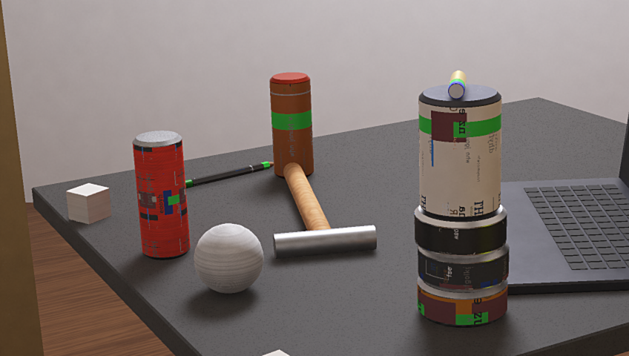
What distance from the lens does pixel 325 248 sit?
4.099ft

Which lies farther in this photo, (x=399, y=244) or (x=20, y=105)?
(x=20, y=105)

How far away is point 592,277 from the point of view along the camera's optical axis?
1.141m

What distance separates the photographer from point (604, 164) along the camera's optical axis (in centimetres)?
153.3

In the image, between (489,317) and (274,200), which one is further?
(274,200)

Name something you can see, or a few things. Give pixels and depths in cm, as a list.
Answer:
- hammer (317, 225): 127.6 cm
- block (88, 203): 137.8 cm

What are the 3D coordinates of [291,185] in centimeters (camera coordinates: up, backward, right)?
(-1.0, -143.5, -2.8)

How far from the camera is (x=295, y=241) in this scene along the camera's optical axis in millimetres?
1244

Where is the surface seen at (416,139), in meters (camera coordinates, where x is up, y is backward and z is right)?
(0.057, -1.685, 0.148)

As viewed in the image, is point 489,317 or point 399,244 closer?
point 489,317

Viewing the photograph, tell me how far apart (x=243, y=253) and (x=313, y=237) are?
131 millimetres

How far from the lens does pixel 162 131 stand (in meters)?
1.262

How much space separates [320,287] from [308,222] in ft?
0.468

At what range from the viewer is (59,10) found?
13.573 ft

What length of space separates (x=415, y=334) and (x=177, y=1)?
3.135 metres

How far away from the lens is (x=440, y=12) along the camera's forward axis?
3900 millimetres

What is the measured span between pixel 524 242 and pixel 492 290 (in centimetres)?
18.7

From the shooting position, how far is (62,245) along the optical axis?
3.940m
